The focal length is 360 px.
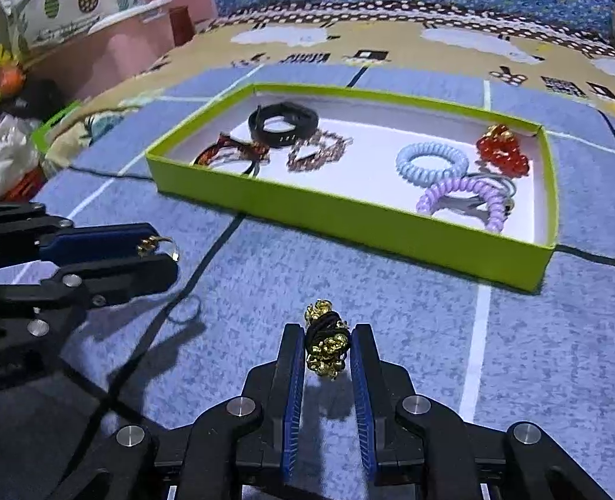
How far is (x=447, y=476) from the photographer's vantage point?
0.055 meters

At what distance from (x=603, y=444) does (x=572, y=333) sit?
6.2 cm

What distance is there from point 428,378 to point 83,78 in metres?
1.286

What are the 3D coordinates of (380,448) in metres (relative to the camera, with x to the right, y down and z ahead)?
(0.015, 0.042, 0.068)

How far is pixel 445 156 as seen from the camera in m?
0.255

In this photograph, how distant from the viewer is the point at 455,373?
5.72 inches

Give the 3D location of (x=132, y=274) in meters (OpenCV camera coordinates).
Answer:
(-0.072, 0.010, 0.137)

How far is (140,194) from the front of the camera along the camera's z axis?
10.81 inches

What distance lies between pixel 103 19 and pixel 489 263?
119.6 cm

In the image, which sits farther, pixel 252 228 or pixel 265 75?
pixel 265 75

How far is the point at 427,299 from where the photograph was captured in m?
0.174

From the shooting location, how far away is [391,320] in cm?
16.9

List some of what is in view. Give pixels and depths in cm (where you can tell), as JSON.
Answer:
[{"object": "blue mat", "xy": [591, 362], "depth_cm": 13.1}, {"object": "ring", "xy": [153, 244]}, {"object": "tray", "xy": [343, 217], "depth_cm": 19.6}]

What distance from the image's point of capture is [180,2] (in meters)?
1.294

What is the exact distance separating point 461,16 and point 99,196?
4.216 feet

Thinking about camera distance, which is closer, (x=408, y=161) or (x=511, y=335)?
(x=511, y=335)

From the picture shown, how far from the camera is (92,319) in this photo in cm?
18.6

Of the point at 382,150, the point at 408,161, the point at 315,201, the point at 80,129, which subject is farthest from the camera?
the point at 80,129
